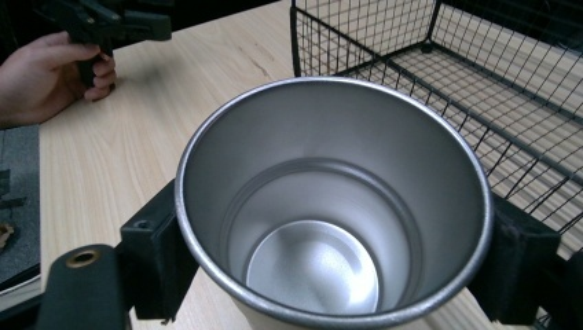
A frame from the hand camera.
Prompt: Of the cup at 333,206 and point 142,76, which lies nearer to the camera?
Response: cup at 333,206

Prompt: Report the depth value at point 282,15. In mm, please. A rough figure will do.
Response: 497

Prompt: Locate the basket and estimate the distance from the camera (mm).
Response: 455,76, 355 millimetres

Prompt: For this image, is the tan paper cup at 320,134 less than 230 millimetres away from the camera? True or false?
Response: not visible

